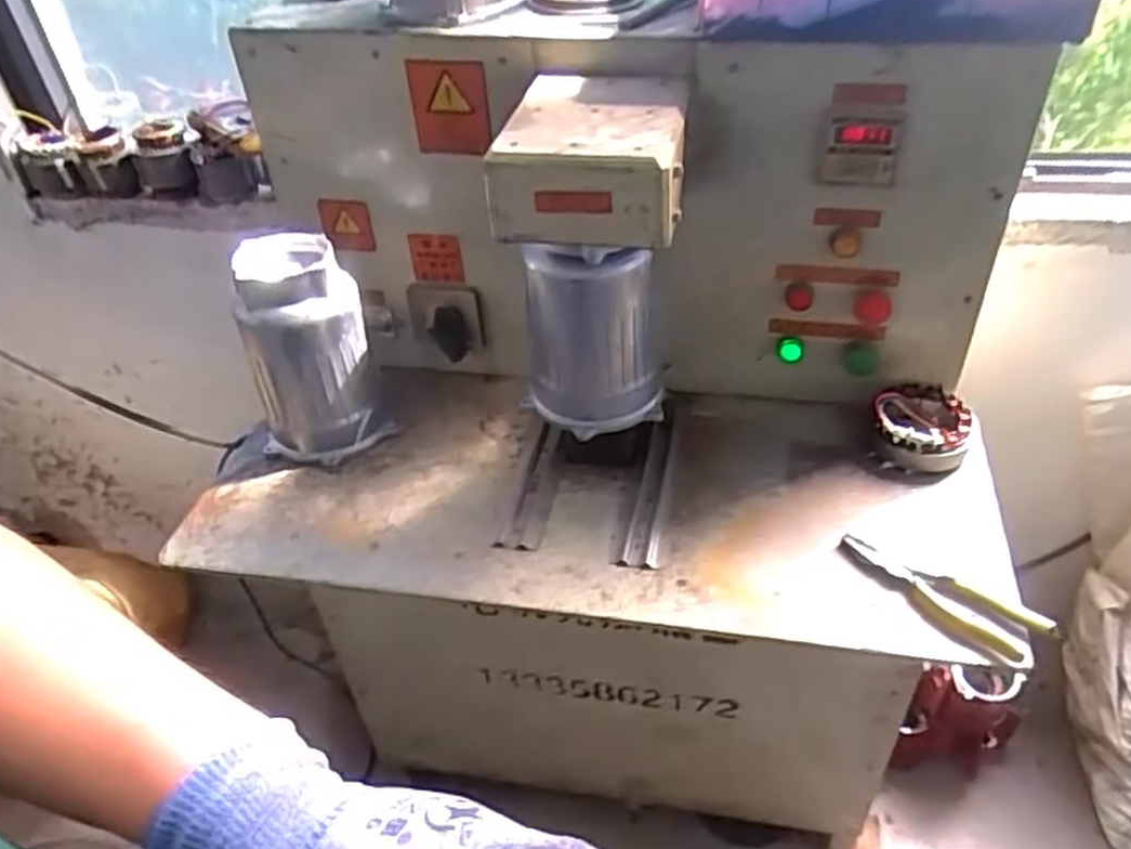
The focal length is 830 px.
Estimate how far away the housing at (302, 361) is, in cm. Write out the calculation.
Edges: (278, 233), (337, 462)
True size parallel to the image plane ≈ 26.6 cm
Size in the image = sqrt((337 - 278)^2 + (462 - 233)^2) = 236 px
Distance from the camera = focal length * true size / size in the image = 830 * 26.6 / 236 = 93.6 cm
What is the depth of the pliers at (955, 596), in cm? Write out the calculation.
Edges: (846, 533), (1058, 639)
True size parallel to the image plane ≈ 22.3 cm
Size in the image = sqrt((1058 - 846)^2 + (639 - 533)^2) = 237 px
Distance from the camera = focal length * true size / size in the image = 830 * 22.3 / 237 = 78.1 cm
